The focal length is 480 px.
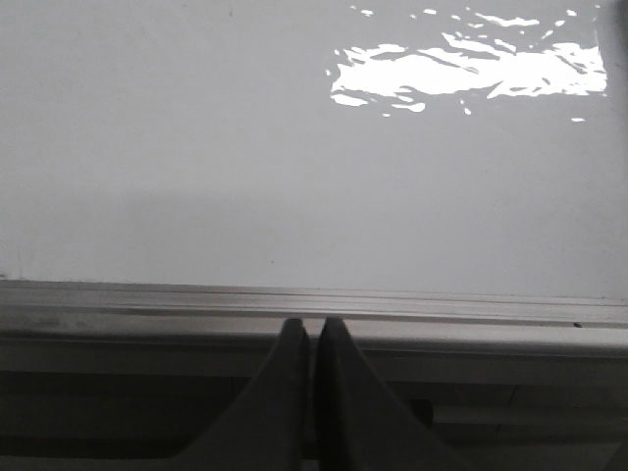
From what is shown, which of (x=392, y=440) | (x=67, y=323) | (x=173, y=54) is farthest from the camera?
(x=173, y=54)

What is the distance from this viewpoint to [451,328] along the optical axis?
0.18 meters

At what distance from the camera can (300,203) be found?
0.625 ft

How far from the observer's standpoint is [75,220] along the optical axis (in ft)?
0.62

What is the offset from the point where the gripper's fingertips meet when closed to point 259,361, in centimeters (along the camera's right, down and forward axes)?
(-2.0, 2.2, 6.6)

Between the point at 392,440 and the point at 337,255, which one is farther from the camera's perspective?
the point at 337,255

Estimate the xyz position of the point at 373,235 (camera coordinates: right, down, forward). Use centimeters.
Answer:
(2.3, 0.8, 18.8)

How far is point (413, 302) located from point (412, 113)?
2.97 inches

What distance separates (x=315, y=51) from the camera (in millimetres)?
200

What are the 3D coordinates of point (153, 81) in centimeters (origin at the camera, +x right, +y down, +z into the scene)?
(-6.5, -5.4, 19.8)

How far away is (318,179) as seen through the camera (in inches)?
7.55

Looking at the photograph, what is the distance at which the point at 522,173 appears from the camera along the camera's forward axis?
0.630 feet

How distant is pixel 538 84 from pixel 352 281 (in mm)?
110

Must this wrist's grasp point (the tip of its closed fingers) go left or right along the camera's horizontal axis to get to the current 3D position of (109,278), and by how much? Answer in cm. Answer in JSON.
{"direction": "left", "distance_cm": 7.8}

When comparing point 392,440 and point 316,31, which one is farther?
point 316,31

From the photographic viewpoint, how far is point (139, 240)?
188 mm

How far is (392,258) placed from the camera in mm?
187

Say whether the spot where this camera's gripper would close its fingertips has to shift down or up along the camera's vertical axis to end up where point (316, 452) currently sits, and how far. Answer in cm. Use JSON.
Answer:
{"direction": "down", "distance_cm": 4.3}

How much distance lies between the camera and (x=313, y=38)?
0.657ft

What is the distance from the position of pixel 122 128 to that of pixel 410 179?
4.61 inches

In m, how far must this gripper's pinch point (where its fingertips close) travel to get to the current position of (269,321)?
0.07

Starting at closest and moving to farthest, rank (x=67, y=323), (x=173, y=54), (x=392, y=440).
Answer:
(x=392, y=440) < (x=67, y=323) < (x=173, y=54)

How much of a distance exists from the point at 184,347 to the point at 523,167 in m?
0.15

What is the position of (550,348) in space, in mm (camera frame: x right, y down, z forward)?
(86, 48, 177)

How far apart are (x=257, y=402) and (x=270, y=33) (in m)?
0.16
